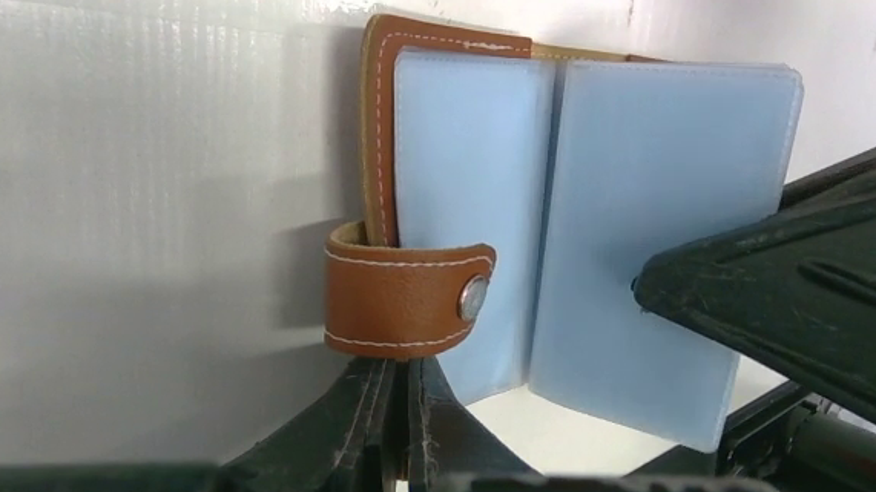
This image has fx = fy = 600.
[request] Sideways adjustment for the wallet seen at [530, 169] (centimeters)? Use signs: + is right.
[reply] 3.5
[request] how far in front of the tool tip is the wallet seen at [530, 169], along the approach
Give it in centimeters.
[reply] 4.6
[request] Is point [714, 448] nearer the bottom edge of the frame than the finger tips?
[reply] yes
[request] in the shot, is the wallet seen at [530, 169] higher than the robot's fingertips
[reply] yes
